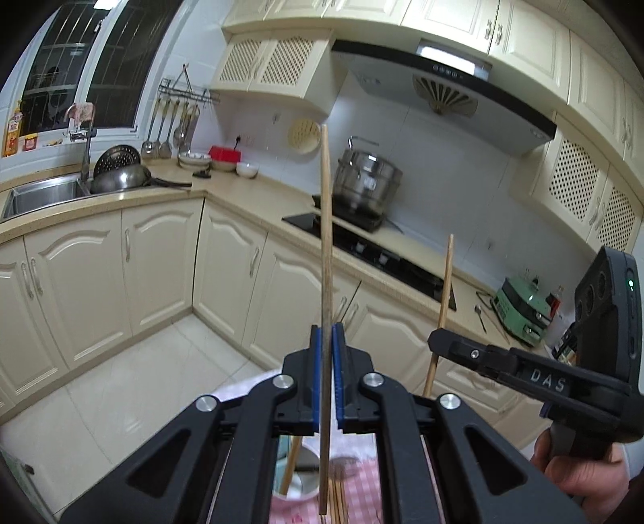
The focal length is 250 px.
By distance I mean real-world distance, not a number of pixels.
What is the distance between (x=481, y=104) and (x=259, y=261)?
110.8 cm

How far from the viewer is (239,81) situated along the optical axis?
106.9 centimetres

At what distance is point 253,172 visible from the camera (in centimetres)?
149.7

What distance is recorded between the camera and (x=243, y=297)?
3.630 ft

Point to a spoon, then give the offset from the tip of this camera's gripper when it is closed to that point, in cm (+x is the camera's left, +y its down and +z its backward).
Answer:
(479, 312), offset (-63.1, 14.0, -73.0)

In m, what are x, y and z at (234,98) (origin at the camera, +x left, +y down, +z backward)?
(0.640, -1.220, -1.378)

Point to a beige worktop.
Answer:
(250, 190)

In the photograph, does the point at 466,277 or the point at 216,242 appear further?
the point at 466,277

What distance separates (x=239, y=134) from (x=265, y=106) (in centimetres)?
28.4

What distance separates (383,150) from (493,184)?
624mm

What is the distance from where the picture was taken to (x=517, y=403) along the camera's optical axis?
27.64 inches

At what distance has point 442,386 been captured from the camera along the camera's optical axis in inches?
32.26

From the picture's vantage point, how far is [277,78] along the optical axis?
984 millimetres

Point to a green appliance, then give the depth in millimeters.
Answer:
(521, 310), 750 millimeters

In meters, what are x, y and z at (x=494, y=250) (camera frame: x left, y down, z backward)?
(-0.908, -0.105, -1.103)

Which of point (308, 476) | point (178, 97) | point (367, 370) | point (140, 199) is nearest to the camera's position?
point (367, 370)

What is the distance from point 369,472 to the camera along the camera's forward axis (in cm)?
30.9

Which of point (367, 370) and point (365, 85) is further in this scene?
point (365, 85)

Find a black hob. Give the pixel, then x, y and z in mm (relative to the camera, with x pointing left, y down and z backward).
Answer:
(382, 254), at (-217, -58, -905)

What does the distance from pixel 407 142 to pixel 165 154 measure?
1420mm

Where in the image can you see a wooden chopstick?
(326,226)

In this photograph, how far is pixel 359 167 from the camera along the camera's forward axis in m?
0.913

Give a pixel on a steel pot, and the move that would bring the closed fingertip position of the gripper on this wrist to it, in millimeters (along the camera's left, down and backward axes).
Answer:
(368, 177), offset (-175, -396, -788)
